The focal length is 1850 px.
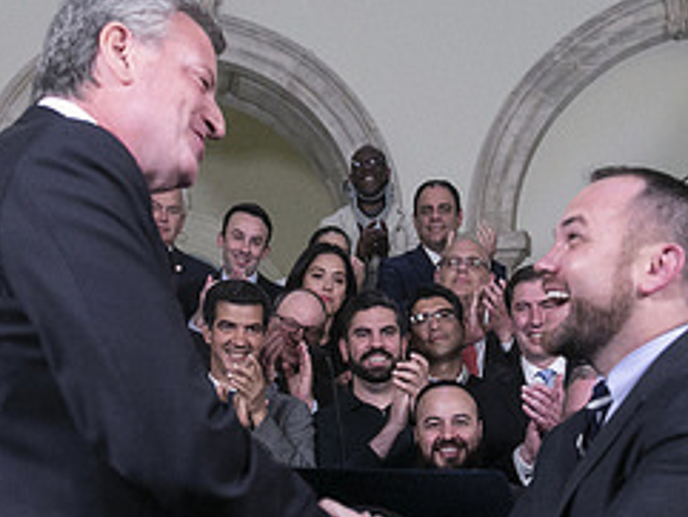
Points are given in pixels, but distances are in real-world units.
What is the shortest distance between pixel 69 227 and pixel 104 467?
0.95 feet

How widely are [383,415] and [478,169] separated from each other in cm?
636

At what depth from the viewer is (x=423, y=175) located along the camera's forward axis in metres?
11.5

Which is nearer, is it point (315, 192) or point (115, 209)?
point (115, 209)

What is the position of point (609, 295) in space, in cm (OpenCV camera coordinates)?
(37, 5, 258)

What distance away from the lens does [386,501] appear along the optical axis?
298 centimetres

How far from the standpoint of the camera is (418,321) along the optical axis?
549 cm

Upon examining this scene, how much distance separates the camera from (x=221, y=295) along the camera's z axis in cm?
503

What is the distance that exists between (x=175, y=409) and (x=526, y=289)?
136 inches

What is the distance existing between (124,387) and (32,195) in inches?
10.6

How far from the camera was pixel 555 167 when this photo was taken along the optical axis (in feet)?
38.4

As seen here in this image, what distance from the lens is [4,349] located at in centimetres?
222

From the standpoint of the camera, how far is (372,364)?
5.42 meters

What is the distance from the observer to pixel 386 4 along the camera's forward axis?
11.7 m

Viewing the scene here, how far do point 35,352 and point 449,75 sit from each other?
31.3 feet

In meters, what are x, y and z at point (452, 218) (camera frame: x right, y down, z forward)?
(0.45, -0.17, 7.70)

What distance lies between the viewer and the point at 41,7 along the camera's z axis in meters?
11.3

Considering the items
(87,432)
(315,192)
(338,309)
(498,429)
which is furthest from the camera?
(315,192)

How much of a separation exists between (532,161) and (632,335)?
30.0 feet

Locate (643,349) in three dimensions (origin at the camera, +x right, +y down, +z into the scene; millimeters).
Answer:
(416, 127, 2569)

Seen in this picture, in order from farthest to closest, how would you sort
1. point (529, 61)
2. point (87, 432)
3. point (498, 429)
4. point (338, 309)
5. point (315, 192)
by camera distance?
point (315, 192) → point (529, 61) → point (338, 309) → point (498, 429) → point (87, 432)

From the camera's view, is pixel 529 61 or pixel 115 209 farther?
pixel 529 61

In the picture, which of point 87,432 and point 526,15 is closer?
point 87,432
